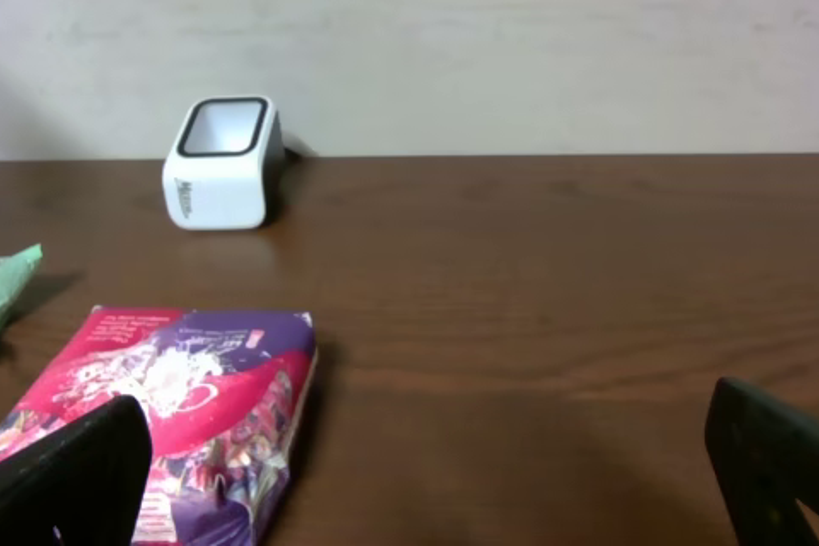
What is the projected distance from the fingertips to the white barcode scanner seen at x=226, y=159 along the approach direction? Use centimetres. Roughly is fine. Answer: 38 centimetres
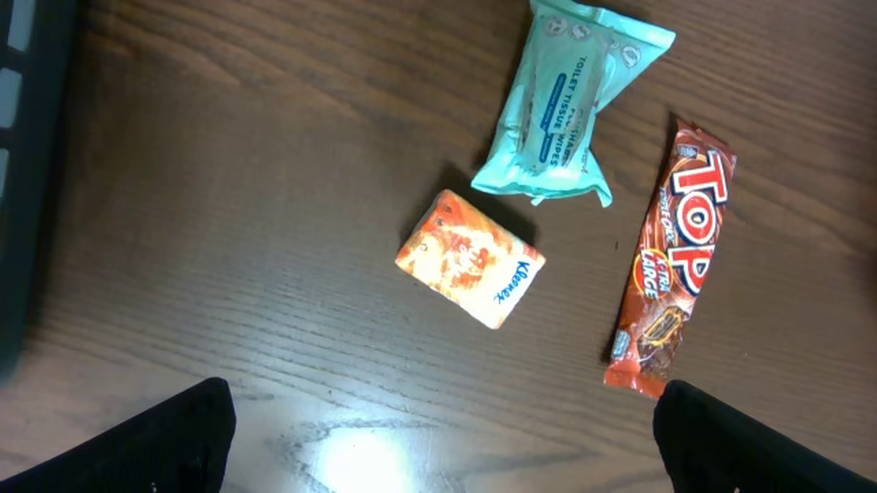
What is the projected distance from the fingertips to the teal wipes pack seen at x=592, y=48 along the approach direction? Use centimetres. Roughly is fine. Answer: 19 centimetres
